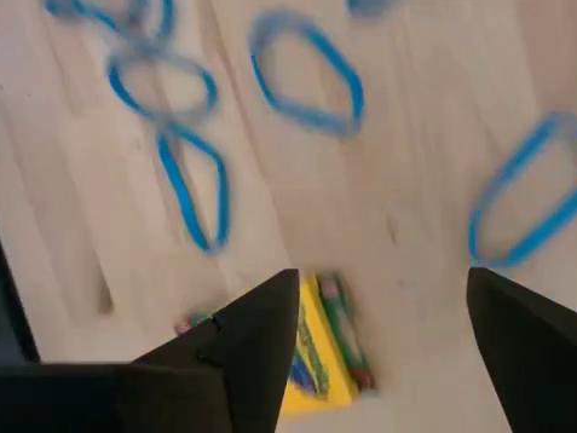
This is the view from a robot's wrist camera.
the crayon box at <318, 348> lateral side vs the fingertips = left
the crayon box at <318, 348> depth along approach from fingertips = 7.7 centimeters
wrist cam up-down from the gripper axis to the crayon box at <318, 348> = 8.6 centimeters down
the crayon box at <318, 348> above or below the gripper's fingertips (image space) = below
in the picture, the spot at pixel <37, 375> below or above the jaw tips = below
